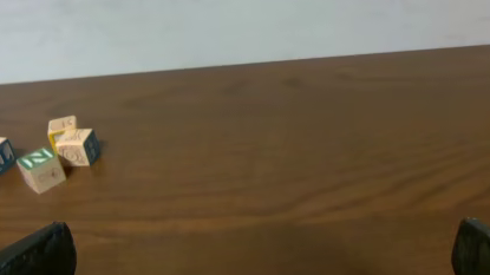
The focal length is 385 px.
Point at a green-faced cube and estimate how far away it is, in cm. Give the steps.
Position in the image: (39, 169)
Edge pixels: (32, 151), (51, 188)
Apparent span = √((51 − 32)² + (188 − 151)²) = 42 px
Actual span ≈ 4.1 cm
Depth = focal length × actual span ÷ apparent span = 385 × 4.1 ÷ 42 = 37.6 cm
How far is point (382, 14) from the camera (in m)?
0.595
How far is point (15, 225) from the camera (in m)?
0.339
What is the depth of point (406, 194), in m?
0.344
